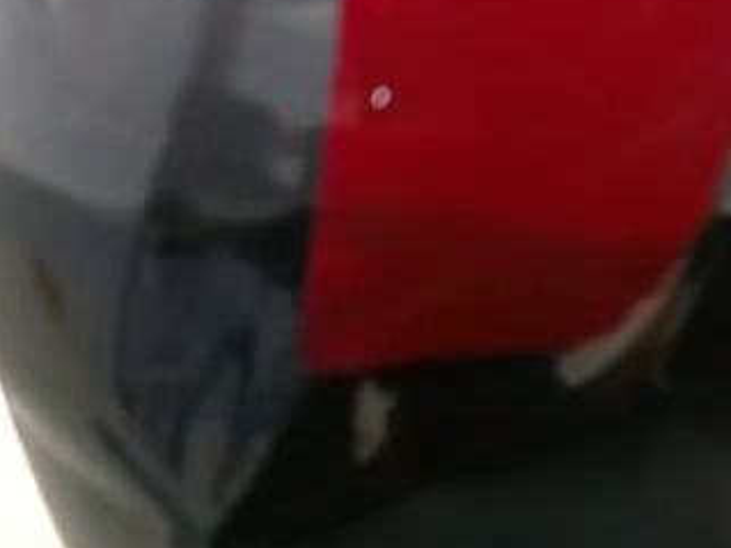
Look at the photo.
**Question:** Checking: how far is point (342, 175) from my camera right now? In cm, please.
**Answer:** 10.7

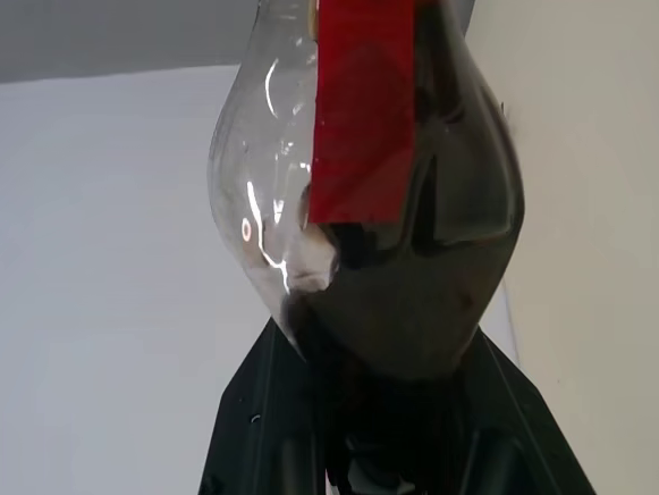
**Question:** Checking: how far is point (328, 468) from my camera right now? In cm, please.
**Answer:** 7.2

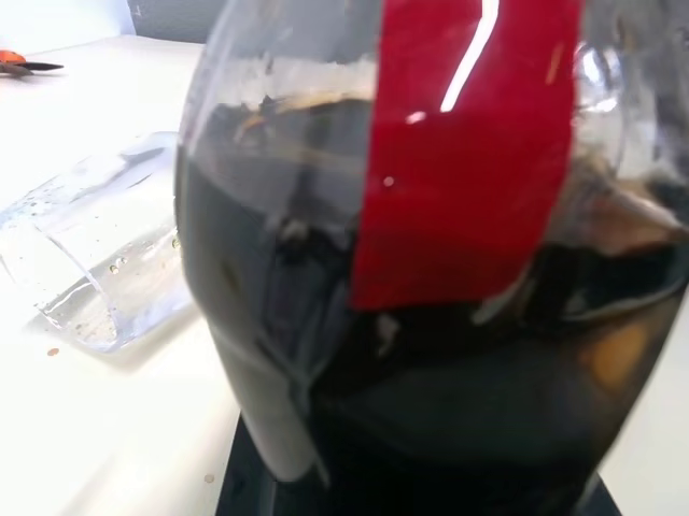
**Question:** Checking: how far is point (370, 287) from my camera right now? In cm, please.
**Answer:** 10.3

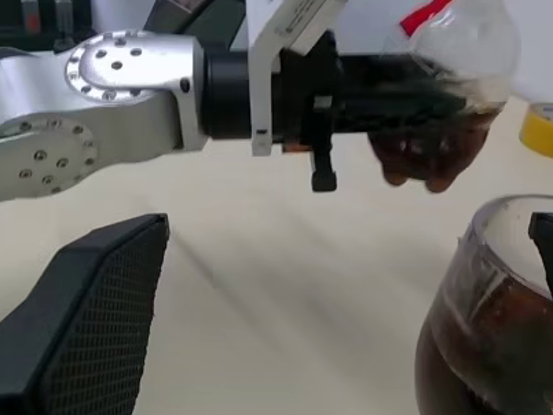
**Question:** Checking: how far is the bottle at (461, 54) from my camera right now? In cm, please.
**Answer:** 26.5

